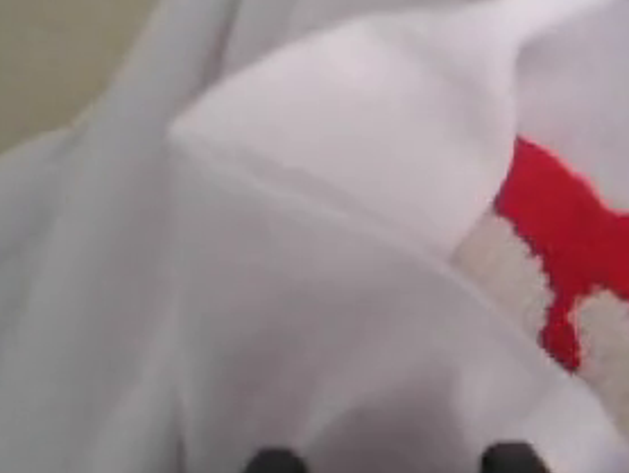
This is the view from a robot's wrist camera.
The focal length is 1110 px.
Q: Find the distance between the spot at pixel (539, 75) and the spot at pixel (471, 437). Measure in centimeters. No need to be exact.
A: 7
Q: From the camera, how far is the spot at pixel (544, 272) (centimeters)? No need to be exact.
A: 16
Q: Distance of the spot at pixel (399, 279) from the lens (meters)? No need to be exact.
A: 0.14
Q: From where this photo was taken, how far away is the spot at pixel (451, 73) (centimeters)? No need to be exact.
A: 16
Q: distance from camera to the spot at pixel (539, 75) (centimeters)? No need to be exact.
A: 17
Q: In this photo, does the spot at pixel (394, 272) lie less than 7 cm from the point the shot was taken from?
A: no
